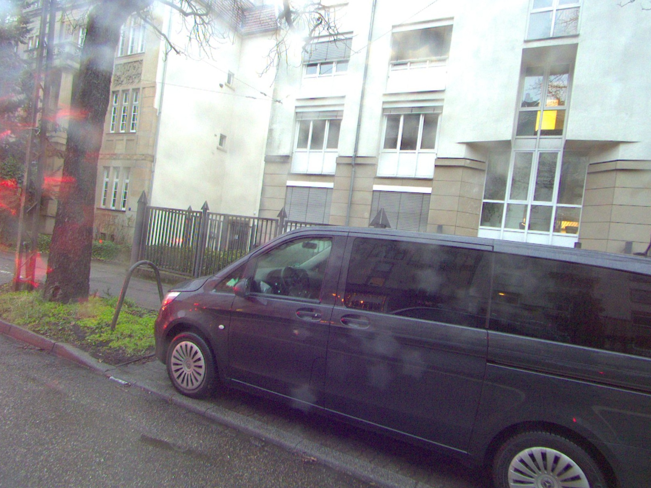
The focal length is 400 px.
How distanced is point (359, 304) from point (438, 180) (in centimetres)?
1144

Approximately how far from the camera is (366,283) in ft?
10.6

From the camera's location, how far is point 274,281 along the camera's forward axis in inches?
168

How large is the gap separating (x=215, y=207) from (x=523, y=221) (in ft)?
58.1

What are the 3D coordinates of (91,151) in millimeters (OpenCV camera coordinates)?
(-3831, -1459, 6547)

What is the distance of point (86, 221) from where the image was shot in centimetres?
652

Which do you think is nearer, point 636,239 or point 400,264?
point 400,264

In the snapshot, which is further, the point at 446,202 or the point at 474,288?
the point at 446,202

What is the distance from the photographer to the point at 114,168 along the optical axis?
70.9 ft

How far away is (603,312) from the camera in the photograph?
2.57 metres

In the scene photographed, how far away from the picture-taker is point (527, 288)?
9.08 ft

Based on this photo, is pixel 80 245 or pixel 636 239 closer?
pixel 80 245

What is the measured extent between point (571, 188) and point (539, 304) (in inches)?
575

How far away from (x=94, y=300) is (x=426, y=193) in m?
10.7

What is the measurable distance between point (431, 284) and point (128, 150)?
21758 millimetres

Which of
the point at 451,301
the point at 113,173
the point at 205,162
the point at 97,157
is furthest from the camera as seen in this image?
the point at 205,162

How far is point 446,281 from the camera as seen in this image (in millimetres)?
3002

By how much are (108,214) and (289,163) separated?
10.1 meters

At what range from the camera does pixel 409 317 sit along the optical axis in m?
2.97

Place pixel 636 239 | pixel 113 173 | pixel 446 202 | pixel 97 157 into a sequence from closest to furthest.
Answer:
pixel 97 157
pixel 636 239
pixel 446 202
pixel 113 173

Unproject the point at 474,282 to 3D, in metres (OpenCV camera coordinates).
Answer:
(1.07, 0.27, 2.90)

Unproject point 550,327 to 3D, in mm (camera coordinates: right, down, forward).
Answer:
(1496, 533, 2680)

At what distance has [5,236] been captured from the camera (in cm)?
1491
